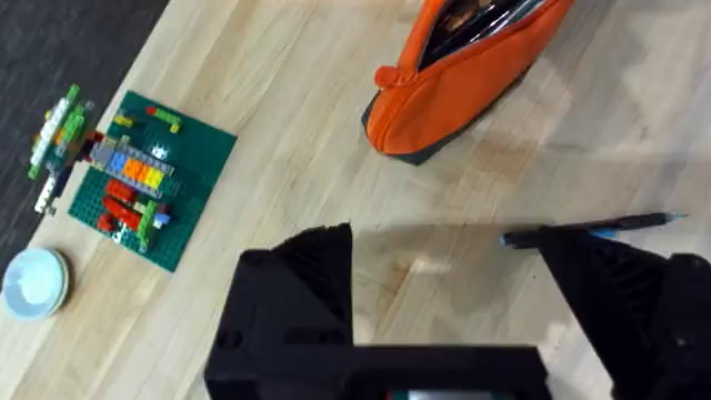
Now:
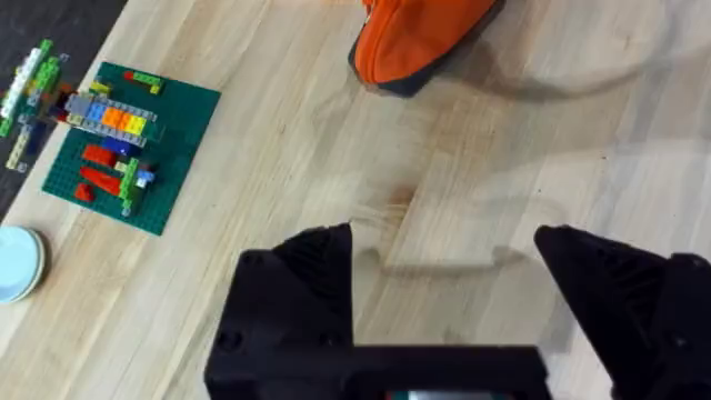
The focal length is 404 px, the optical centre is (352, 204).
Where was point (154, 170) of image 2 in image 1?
[170, 211]
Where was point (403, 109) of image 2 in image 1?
[411, 176]
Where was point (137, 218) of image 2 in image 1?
[153, 253]
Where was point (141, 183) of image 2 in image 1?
[157, 224]
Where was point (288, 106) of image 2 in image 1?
[300, 158]
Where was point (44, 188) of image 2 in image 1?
[70, 212]
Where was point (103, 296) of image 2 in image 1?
[120, 322]
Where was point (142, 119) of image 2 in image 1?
[160, 172]
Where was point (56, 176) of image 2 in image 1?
[80, 202]
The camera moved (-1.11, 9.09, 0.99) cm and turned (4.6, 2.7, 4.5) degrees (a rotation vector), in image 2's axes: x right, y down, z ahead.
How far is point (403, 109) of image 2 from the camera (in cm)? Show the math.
Same point in image 1: (411, 176)
Lens distortion: small
Corrected for the turn = (411, 176) rotated by (-4.6, -2.7, -4.5) degrees = (390, 205)
Shift in y = 205 - 109 = 96 px
Pixels from centre = 205 - 204 = 1 px
Depth = (focal length · move down - pixels from centre · move ahead) / shift = (404 · 9.09 - 1 · 0.99) / 96 = (3672.36 - 0.99) / 96 = 3671.37 / 96 = 38.2 cm
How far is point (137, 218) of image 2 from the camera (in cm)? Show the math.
Same point in image 1: (153, 253)
Lens distortion: small
Corrected for the turn = (153, 253) rotated by (-4.6, -2.7, -4.5) degrees = (132, 305)
Shift in y = 305 - 218 = 87 px
Pixels from centre = 305 - 204 = 101 px
Depth = (focal length · move down - pixels from centre · move ahead) / shift = (404 · 9.09 - 101 · 0.99) / 87 = (3672.36 - 99.99) / 87 = 3572.37 / 87 = 41.1 cm
